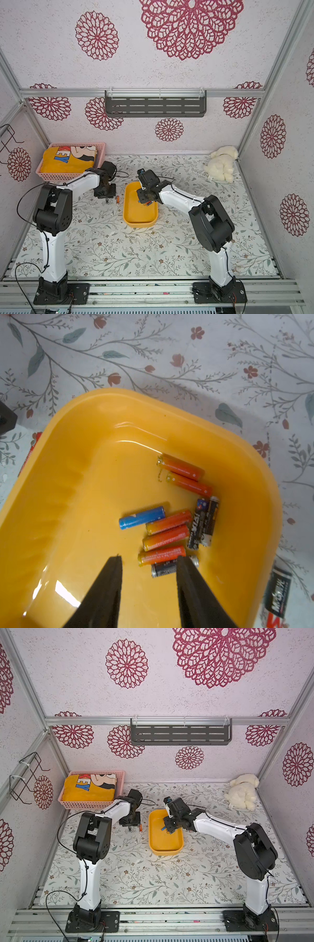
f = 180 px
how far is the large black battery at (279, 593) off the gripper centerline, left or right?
right by 110mm
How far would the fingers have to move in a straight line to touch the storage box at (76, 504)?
109mm
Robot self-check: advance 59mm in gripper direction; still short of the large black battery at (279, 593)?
no
